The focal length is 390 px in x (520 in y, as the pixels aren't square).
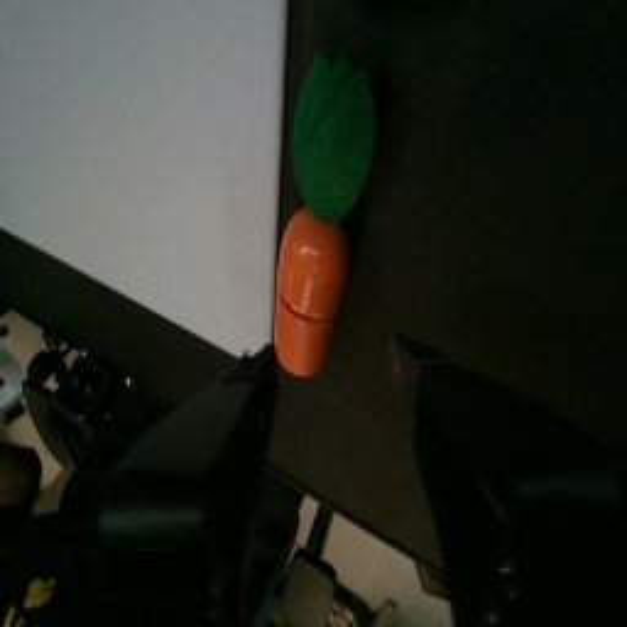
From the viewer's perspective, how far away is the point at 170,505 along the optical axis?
70 mm

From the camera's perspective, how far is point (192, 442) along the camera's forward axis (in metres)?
0.082

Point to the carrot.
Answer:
(302, 290)

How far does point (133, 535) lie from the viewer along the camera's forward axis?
70 mm

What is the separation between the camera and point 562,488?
7.1 cm

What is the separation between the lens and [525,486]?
2.78 inches

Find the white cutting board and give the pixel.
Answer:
(138, 172)

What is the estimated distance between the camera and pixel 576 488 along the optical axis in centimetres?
7.1

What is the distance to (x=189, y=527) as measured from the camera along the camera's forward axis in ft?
0.229
